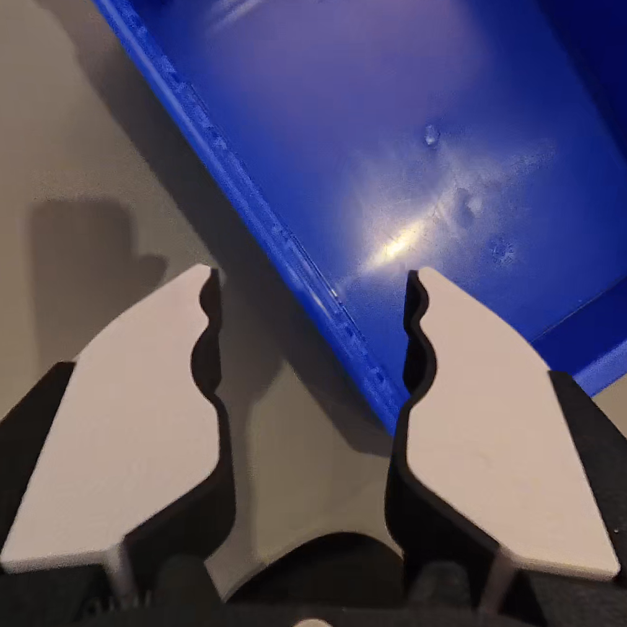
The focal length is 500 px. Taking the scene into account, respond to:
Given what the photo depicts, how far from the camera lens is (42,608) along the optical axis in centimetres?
5.7

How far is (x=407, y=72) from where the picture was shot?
262 mm

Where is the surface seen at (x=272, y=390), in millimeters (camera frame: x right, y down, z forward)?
(-22, 42, 281)

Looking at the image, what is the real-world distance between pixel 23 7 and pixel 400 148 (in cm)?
20.1

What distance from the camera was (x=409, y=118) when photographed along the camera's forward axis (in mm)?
266

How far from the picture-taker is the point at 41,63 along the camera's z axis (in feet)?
0.811

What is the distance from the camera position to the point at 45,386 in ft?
0.285

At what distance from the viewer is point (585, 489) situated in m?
0.071

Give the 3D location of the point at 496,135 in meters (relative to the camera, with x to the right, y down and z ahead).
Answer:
(0.101, -0.098, 0.270)

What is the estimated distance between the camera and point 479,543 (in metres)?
0.064

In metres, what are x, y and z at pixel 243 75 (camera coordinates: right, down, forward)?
(-0.036, -0.124, 0.256)

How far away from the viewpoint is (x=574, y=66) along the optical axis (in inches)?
10.52

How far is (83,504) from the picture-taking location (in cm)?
6.8
